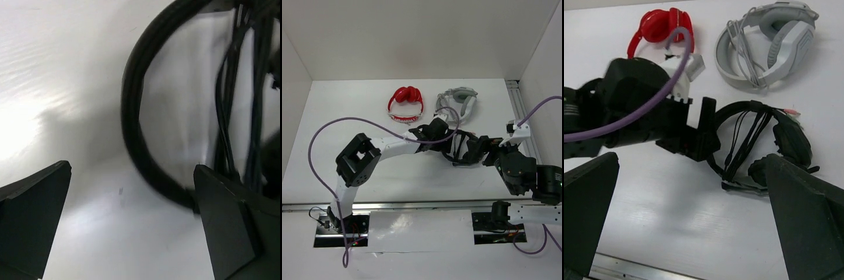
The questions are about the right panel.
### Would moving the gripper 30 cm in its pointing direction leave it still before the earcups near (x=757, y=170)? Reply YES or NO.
NO.

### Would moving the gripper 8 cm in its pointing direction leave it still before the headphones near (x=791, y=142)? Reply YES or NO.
YES.

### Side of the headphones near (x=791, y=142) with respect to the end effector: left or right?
Right.

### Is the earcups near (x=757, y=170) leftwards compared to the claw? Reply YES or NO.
NO.

